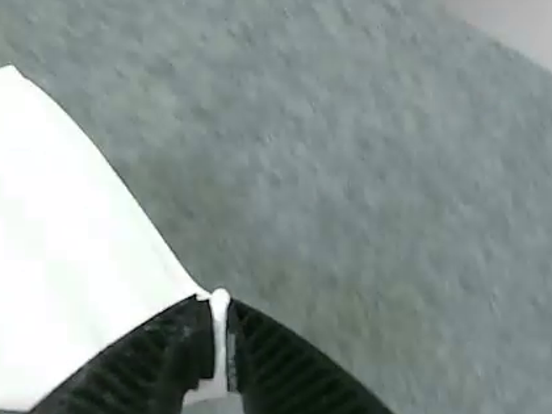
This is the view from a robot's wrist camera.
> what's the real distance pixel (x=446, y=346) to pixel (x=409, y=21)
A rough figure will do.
8 inches
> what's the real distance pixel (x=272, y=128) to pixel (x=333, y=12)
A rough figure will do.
4 inches
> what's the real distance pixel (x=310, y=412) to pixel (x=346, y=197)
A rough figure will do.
10 inches
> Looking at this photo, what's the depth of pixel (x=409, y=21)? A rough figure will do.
15 inches
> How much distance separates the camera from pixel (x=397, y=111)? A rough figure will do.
15 inches
